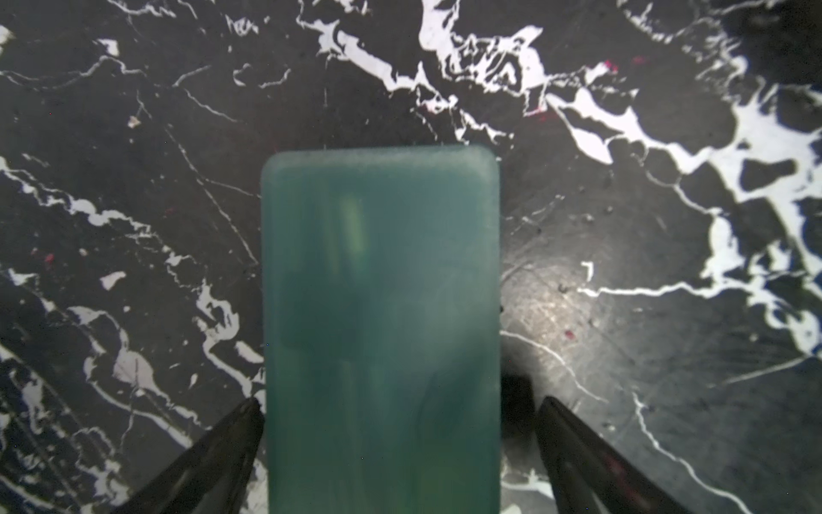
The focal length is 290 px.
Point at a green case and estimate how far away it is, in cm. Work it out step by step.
Pixel: (381, 223)
Edge pixels: (264, 330), (498, 329)
Apparent size = sqrt((498 - 264)^2 + (330 - 329)^2) = 234 px
True size: about 6.3 cm
Distance from the camera = focal length * true size / apparent size = 290 * 6.3 / 234 = 7.8 cm
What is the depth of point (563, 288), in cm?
10.1
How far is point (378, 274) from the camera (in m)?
0.08
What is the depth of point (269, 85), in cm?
11.0
